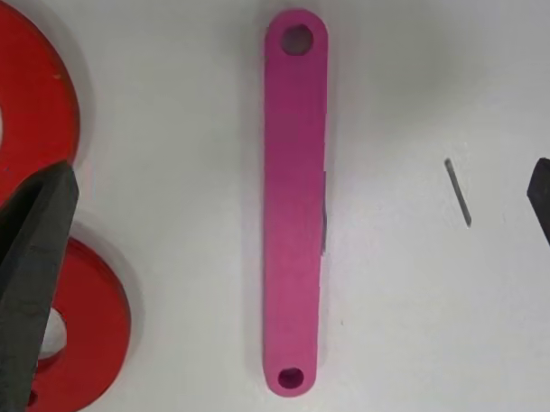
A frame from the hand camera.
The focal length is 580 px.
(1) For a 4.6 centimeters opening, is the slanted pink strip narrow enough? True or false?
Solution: true
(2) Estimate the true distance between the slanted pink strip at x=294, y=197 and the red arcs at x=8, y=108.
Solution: 8.5 centimeters
